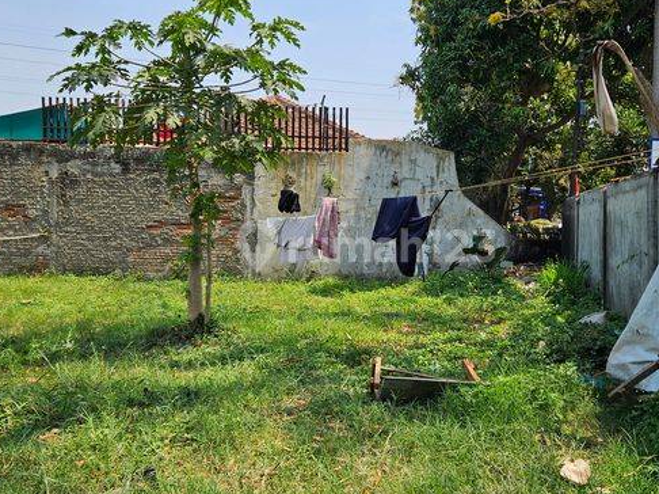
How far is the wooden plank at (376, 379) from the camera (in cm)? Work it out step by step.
Opposite edges: (379, 356), (375, 398)
Actual size ≈ 29.6 cm
Size in pixels = √((379 − 375)² + (398 − 356)²) = 42 px
Focal length ≈ 580 px
Depth = focal length × actual size / size in pixels = 580 × 29.6 / 42 = 408.8 cm
